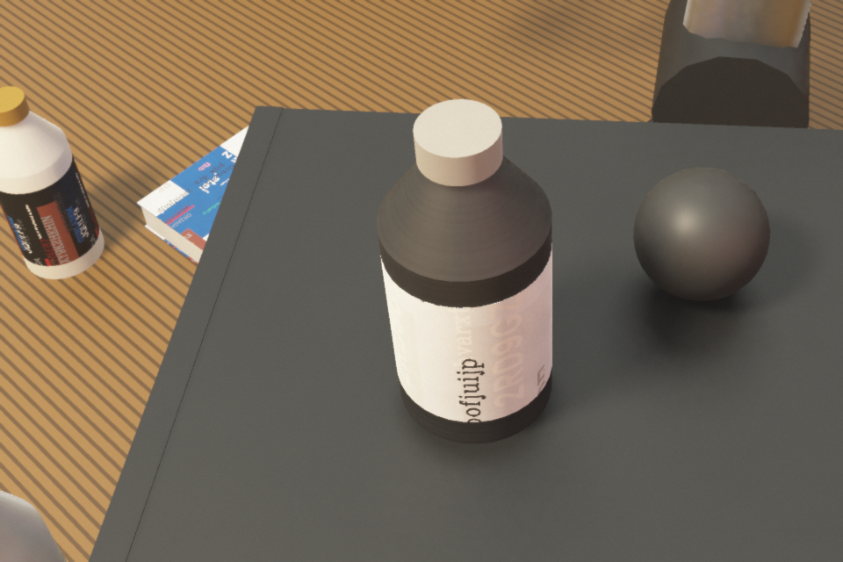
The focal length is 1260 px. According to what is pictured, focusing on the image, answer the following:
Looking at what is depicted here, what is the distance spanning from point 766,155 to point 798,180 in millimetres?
22

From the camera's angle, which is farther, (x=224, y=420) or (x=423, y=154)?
(x=224, y=420)

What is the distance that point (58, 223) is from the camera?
96.6 centimetres

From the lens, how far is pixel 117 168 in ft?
3.579

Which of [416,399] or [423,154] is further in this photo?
[416,399]

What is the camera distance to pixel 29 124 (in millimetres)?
922

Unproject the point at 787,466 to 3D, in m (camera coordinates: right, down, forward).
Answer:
(0.141, 0.072, 0.488)

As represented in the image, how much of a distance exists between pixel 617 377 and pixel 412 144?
17.6cm

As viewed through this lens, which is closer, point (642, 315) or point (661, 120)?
point (642, 315)

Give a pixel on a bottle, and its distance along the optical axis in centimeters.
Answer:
[468, 279], 43.6 centimeters

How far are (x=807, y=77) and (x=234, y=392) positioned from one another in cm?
53.5

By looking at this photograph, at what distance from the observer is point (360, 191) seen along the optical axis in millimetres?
612

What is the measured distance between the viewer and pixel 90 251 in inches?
39.58

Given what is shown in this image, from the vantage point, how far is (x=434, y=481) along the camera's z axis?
0.496m

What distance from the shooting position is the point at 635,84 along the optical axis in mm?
1114

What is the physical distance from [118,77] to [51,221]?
0.854ft

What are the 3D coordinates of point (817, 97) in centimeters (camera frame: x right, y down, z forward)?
(34.0, -15.8, 108.4)

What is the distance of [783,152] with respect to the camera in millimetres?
608
